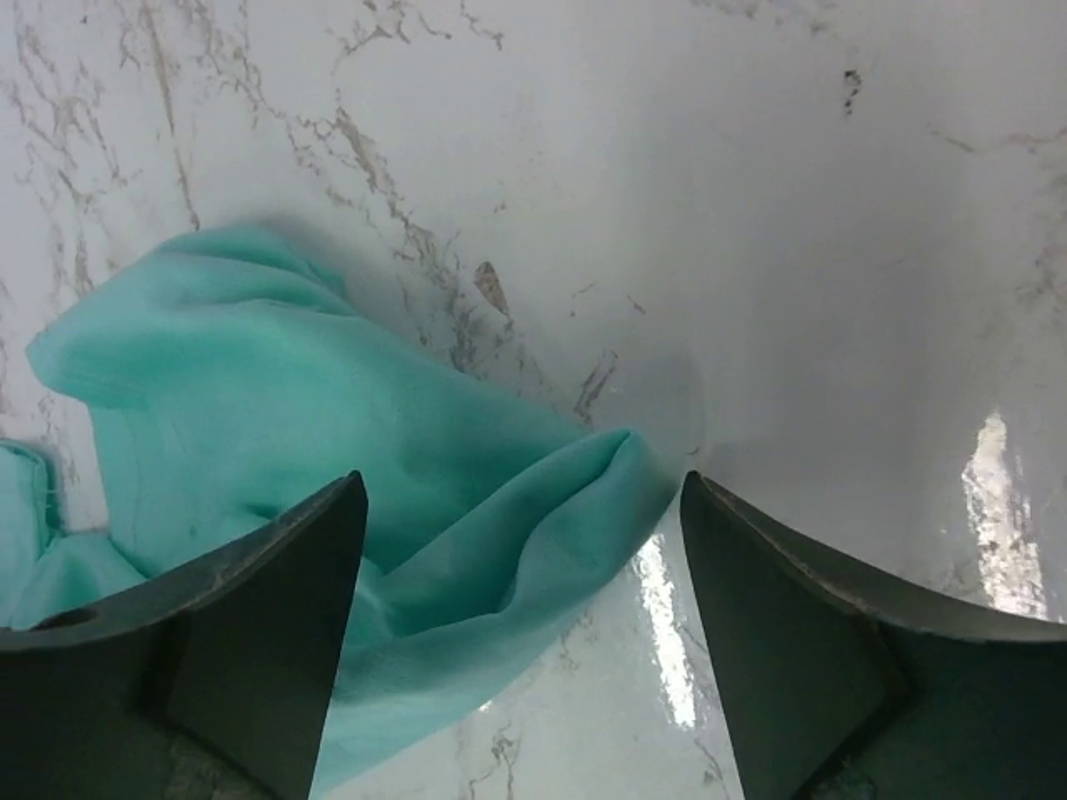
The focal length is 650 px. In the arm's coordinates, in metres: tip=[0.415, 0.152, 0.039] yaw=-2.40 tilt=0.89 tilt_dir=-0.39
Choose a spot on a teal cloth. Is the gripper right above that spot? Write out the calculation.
Teal cloth: at (235, 384)
Going straight down, the gripper lands at: (524, 491)
Error right in the picture ≈ -0.099 m
Error up in the picture ≈ 0.023 m
Picture right, in the arm's axes = (cos(yaw), sin(yaw)) = (cos(-2.40), sin(-2.40)) = (-0.737, -0.675)
Picture up, in the arm's axes = (-sin(yaw), cos(yaw)) = (0.675, -0.737)
Move = error right × picture right + error up × picture up = -0.099 × (-0.737, -0.675) + 0.023 × (0.675, -0.737) = (0.088, 0.050) m
New position = tip + move = (0.415, 0.152) + (0.088, 0.050) = (0.503, 0.202) m
Length of the move = √(0.088² + 0.050²) = 0.101 m
Lined up (within 0.02 m)? 0.101 ≥ 0.02, so no
